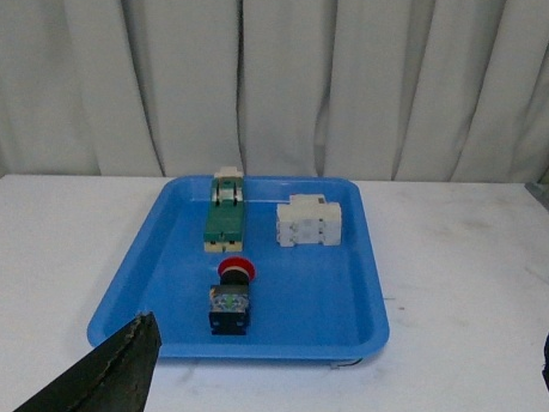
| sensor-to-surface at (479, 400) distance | 381 millimetres |
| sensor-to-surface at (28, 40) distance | 654 millimetres |
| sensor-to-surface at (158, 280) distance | 523 millimetres |
